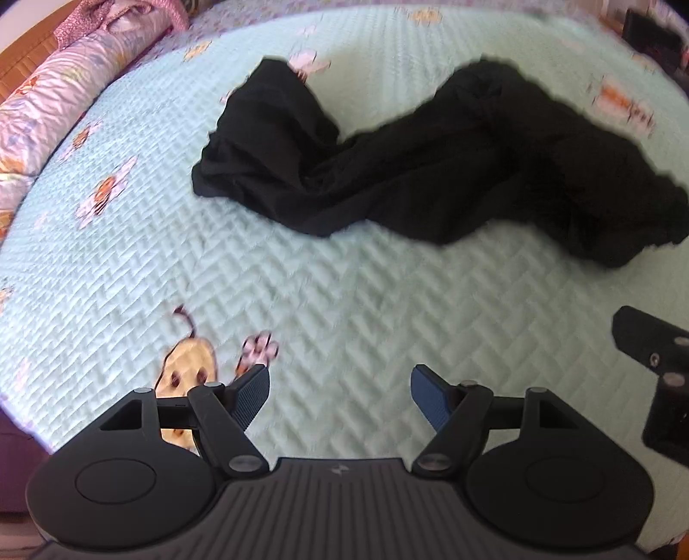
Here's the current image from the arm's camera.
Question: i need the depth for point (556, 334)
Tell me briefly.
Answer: About 0.192 m from the camera.

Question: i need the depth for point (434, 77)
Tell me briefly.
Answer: About 0.352 m from the camera.

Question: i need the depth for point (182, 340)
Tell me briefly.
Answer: About 0.244 m from the camera.

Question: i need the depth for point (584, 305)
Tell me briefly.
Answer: About 0.195 m from the camera.

